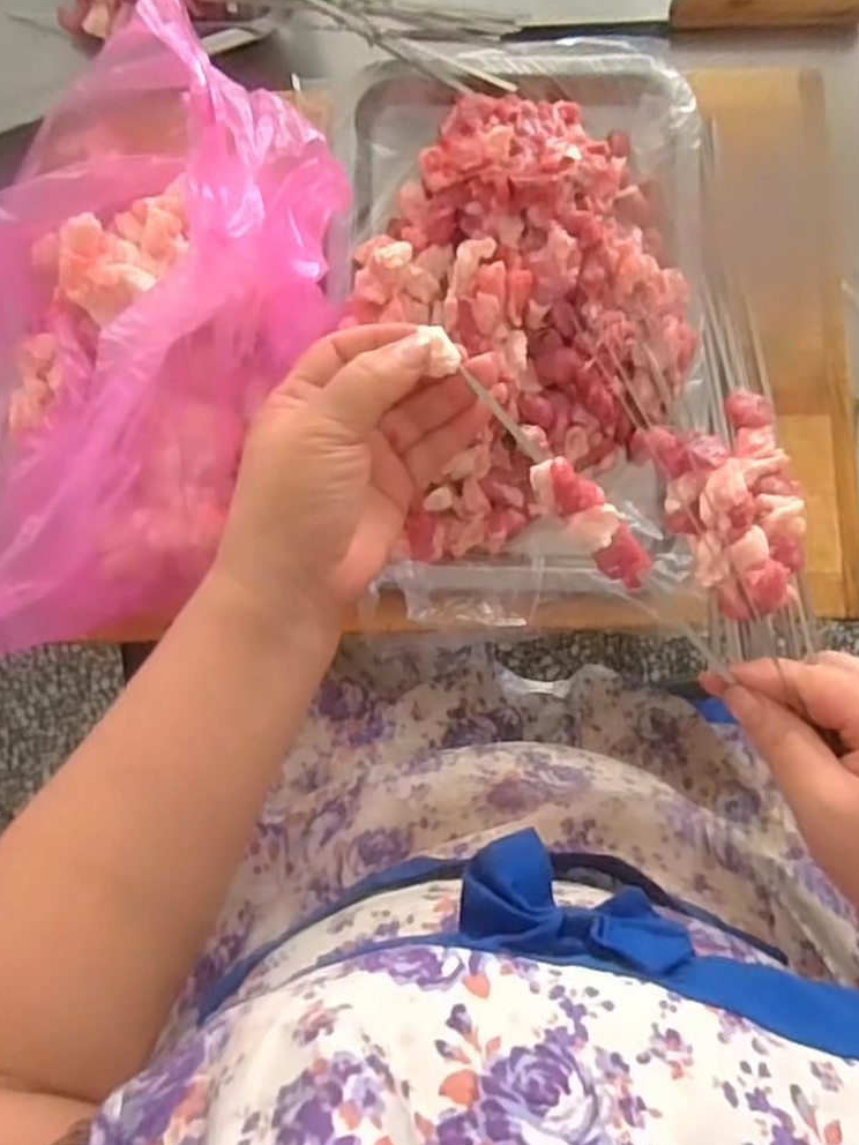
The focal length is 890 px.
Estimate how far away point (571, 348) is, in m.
0.454
